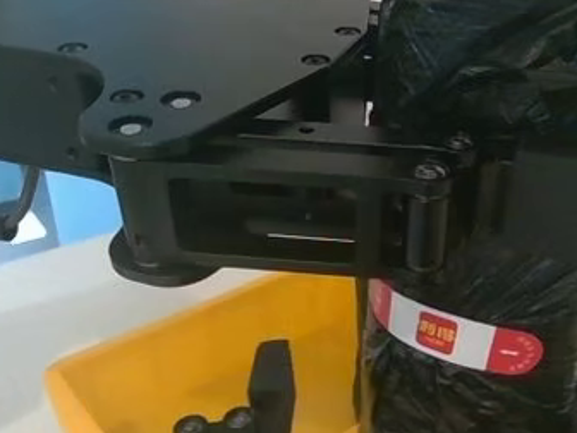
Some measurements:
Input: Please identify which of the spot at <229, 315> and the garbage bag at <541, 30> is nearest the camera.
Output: the garbage bag at <541, 30>
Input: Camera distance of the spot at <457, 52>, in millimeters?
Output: roughly 104 mm
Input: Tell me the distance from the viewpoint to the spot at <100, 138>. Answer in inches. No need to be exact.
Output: roughly 4 in
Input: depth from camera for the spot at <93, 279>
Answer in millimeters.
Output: roughly 661 mm
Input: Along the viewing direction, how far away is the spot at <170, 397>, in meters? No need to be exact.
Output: roughly 0.51 m
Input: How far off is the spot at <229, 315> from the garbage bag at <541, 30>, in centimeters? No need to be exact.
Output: roughly 44 cm
